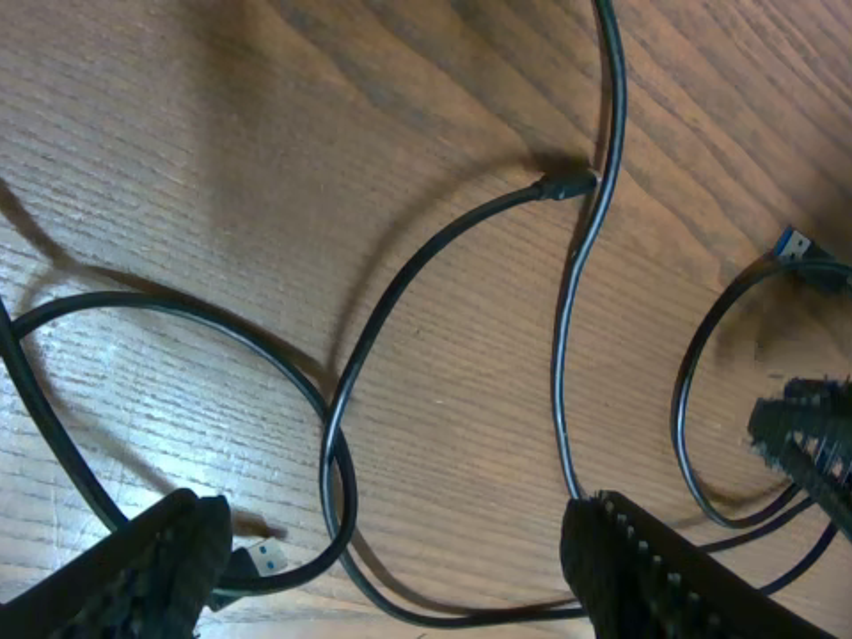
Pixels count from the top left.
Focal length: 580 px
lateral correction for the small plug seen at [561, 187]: right
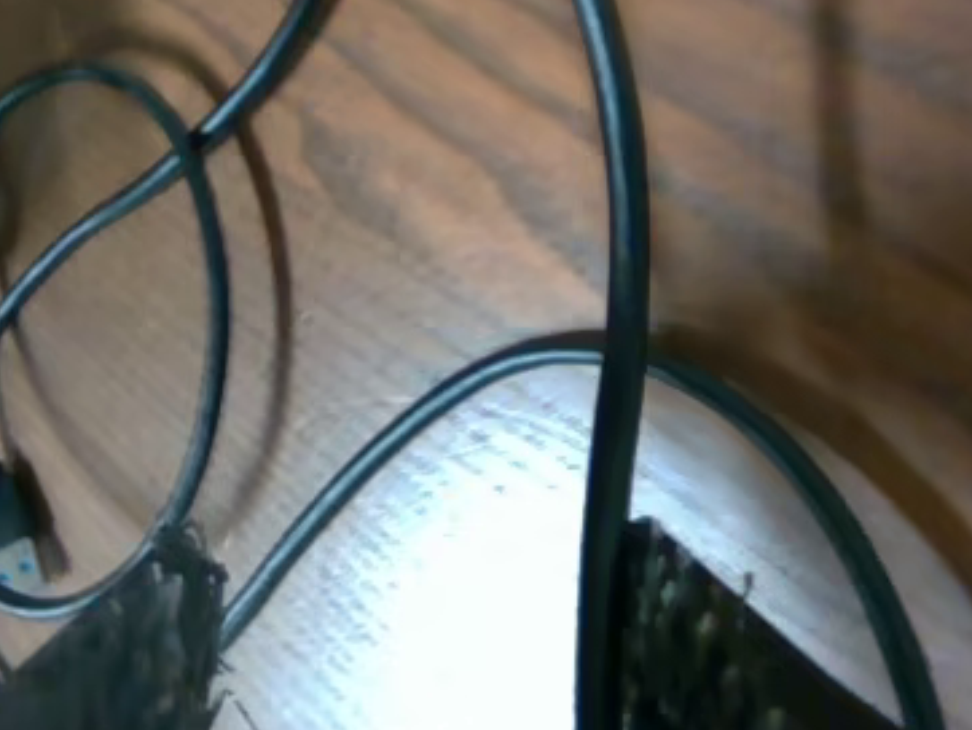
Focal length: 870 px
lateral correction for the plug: left
